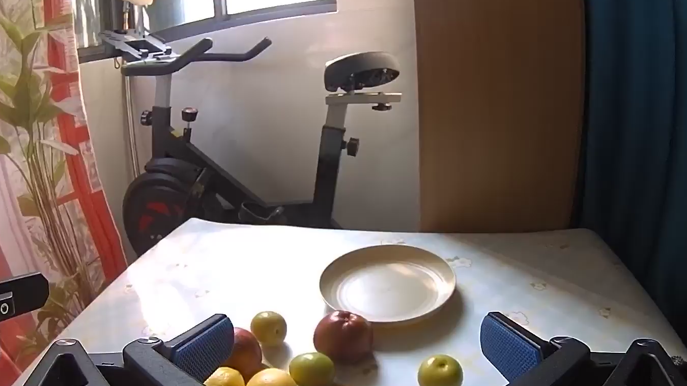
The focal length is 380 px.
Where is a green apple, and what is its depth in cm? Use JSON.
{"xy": [440, 373], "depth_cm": 35.2}
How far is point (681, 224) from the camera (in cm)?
41.7
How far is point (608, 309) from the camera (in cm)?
45.0
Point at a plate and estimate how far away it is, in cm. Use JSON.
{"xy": [401, 283], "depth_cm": 55.9}
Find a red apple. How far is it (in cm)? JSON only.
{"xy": [342, 336], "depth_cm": 40.7}
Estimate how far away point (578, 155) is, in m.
0.628
